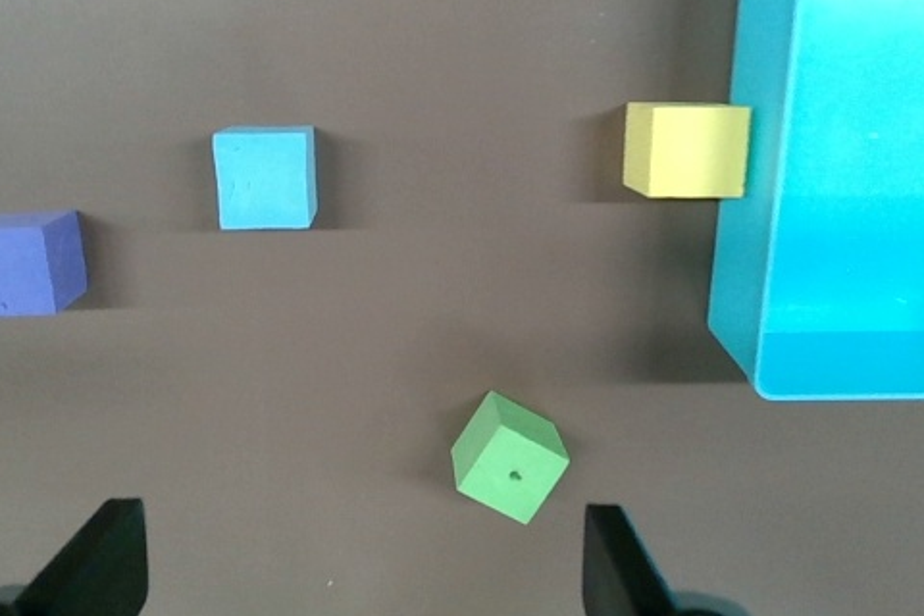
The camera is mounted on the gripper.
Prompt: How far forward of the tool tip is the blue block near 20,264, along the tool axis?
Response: 33.2 cm or so.

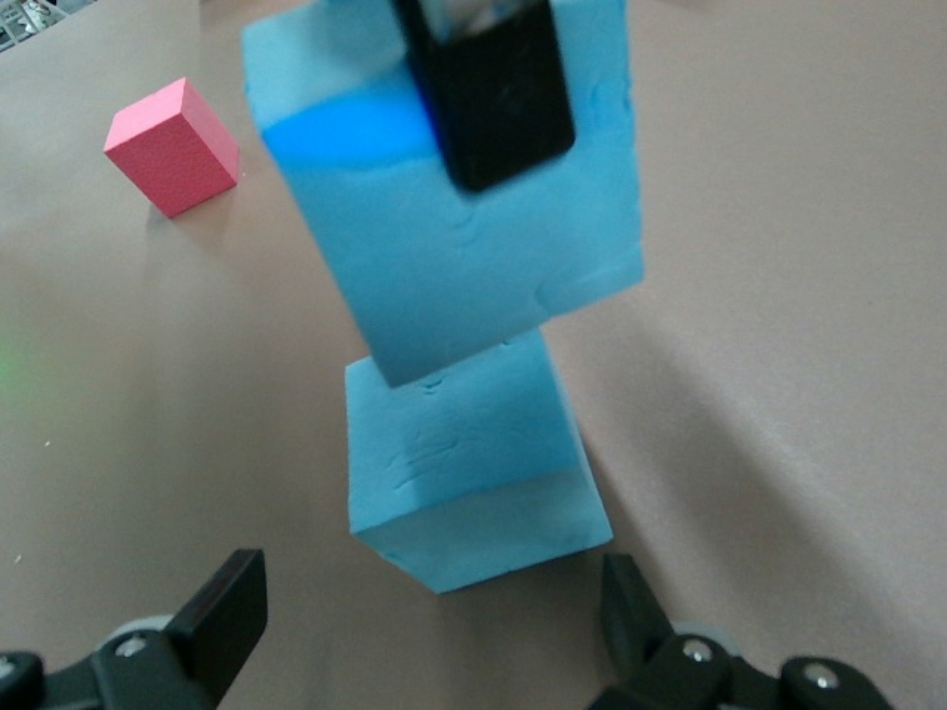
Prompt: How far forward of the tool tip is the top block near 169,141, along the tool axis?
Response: 24.8 cm or so.

